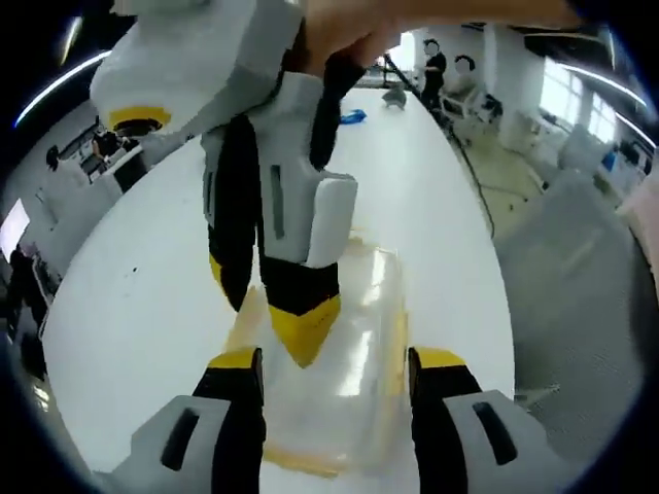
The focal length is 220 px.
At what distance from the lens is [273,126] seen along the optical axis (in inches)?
2.45

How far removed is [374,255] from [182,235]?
1.112 feet

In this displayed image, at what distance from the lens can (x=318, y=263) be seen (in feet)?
0.24

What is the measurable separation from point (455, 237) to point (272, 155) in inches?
11.15

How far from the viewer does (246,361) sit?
0.08 m

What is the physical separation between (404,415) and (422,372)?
0.379ft

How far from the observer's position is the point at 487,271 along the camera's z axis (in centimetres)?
23.3

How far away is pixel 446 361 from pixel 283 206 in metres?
0.10

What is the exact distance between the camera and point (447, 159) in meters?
0.45

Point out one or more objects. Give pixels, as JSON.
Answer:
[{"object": "white table", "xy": [135, 309]}]

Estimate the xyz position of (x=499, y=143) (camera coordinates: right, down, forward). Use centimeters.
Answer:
(265.4, -169.0, 250.4)

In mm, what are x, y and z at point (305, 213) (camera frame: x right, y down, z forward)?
(-10, -11, 68)

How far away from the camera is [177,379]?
0.17 meters

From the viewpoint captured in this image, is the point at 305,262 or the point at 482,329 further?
the point at 482,329

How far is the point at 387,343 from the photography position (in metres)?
0.19

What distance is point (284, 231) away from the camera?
0.07m

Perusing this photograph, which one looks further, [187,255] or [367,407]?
[187,255]

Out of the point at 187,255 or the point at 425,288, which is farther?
the point at 187,255
